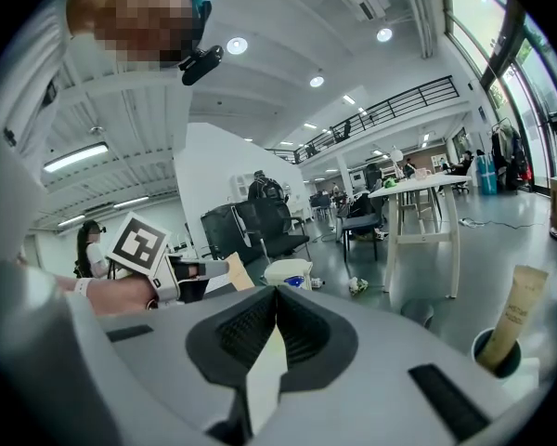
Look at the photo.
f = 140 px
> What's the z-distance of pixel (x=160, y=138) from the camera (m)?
1.830
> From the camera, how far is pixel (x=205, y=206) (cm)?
260.5
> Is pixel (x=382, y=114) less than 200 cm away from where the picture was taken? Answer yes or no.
No.
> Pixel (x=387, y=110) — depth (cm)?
321.5
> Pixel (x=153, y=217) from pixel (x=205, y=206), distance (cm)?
296.7
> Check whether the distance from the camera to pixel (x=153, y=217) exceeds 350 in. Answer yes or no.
No.
